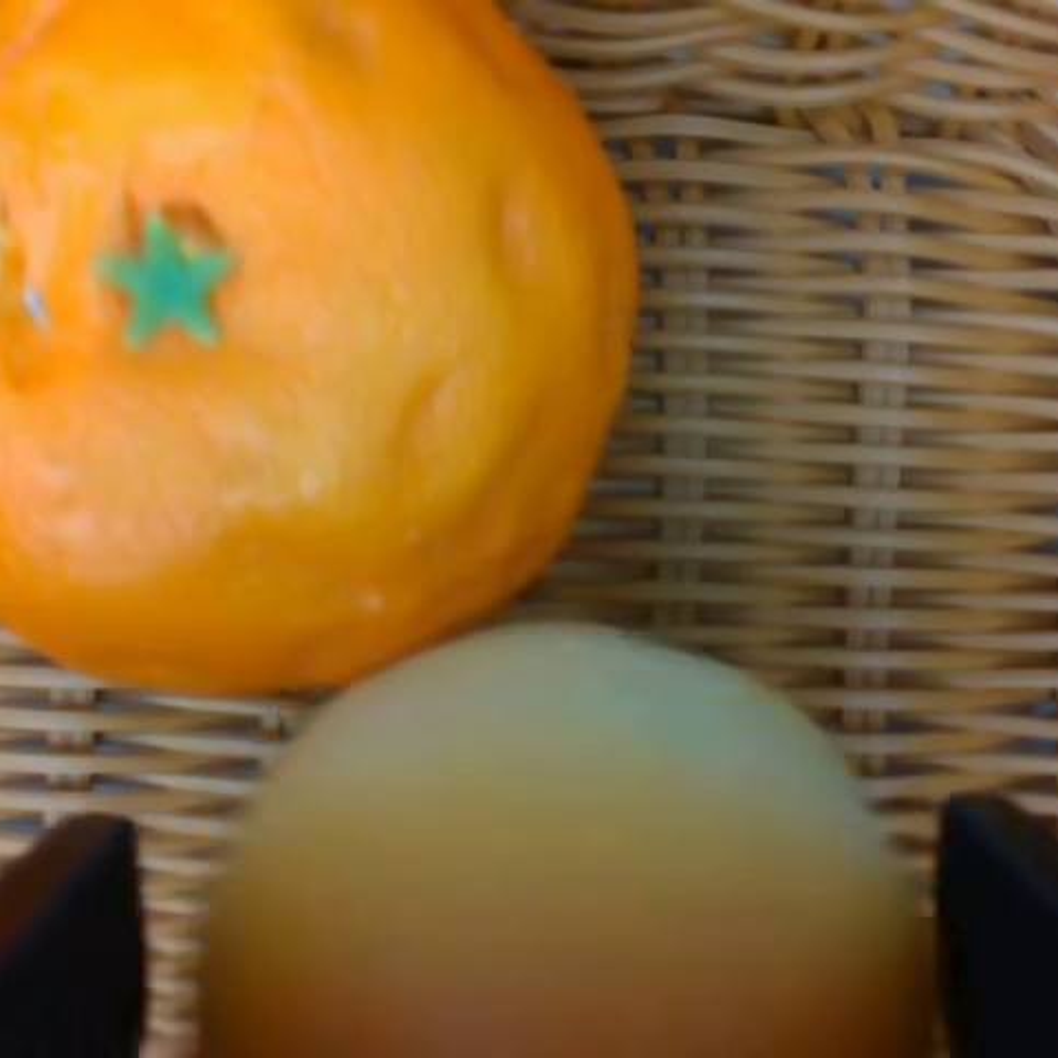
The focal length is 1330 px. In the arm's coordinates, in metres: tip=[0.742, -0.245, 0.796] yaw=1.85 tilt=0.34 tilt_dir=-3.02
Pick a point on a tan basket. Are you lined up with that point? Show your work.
Tan basket: at (845, 400)
Going straight down, the gripper lands at: (507, 762)
Offset right in the image ≈ 0.043 m
Offset up in the image ≈ 0.046 m
Image right, in the arm's axes = (cos(yaw), sin(yaw)) = (cos(1.85), sin(1.85)) = (-0.276, 0.961)
Image up, in the arm's axes = (-sin(yaw), cos(yaw)) = (-0.961, -0.276)
Move = offset right * image right + offset up * image up = 0.043 * (-0.276, 0.961) + 0.046 * (-0.961, -0.276) = (-0.056, 0.029) m
Goal = tip + move = (0.742, -0.245) + (-0.056, 0.029) = (0.686, -0.216) m
Distance to move = sqrt((-0.056)^2 + 0.029^2) = 0.063 m
Lined up (within 0.02 m)? 0.063 >= 0.02, so no
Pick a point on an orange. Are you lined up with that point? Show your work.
Orange: at (230, 331)
Going straight down, the gripper lands at: (507, 762)
Offset right in the image ≈ -0.026 m
Offset up in the image ≈ 0.049 m
Image right, in the arm's axes = (cos(yaw), sin(yaw)) = (cos(1.85), sin(1.85)) = (-0.276, 0.961)
Image up, in the arm's axes = (-sin(yaw), cos(yaw)) = (-0.961, -0.276)
Move = offset right * image right + offset up * image up = -0.026 * (-0.276, 0.961) + 0.049 * (-0.961, -0.276) = (-0.040, -0.039) m
Goal = tip + move = (0.742, -0.245) + (-0.040, -0.039) = (0.702, -0.284) m
Distance to move = sqrt((-0.040)^2 + (-0.039)^2) = 0.056 m
Lined up (within 0.02 m)? 0.056 >= 0.02, so no
